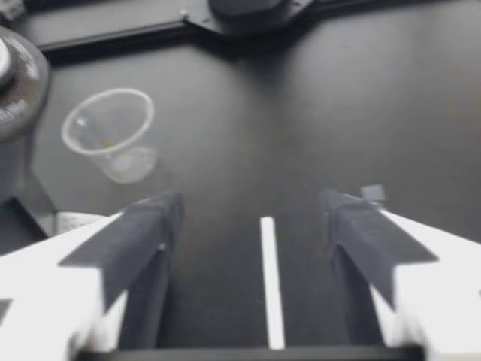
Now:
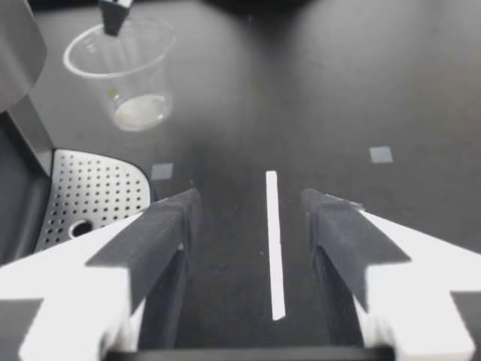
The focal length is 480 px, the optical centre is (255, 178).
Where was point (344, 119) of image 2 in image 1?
[337, 159]
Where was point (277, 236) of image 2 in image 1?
[275, 284]
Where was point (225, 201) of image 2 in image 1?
[223, 250]
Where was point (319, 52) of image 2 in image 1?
[310, 91]
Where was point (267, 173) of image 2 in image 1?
[262, 219]
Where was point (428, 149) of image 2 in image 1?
[420, 185]
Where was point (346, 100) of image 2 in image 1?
[338, 139]
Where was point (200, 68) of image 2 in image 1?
[195, 116]
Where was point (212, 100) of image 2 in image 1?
[207, 147]
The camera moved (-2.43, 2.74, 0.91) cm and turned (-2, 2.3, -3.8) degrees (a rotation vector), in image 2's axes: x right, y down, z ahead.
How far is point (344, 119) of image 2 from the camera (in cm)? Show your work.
In image 1: (337, 159)
Lens distortion: small
Corrected for the turn = (337, 159) rotated by (2, -2.3, 3.8) degrees = (319, 147)
Parallax in y = 147 - 119 = 28 px
Pixels from centre = 147 - 178 = -31 px
Depth = (focal length × move down - pixels from centre × move ahead) / parallax = (480 × 2.74 - (-31) × 0.91) / 28 = (1315.2 - (-28.21)) / 28 = 1343.41 / 28 = 48.0 cm
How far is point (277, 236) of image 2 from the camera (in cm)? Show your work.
In image 1: (275, 284)
Lens distortion: small
Corrected for the turn = (275, 284) rotated by (2, -2.3, 3.8) degrees = (249, 267)
Parallax in y = 267 - 236 = 31 px
Pixels from centre = 267 - 178 = 89 px
Depth = (focal length × move down - pixels from centre × move ahead) / parallax = (480 × 2.74 - 89 × 0.91) / 31 = (1315.2 - 80.99) / 31 = 1234.21 / 31 = 39.8 cm
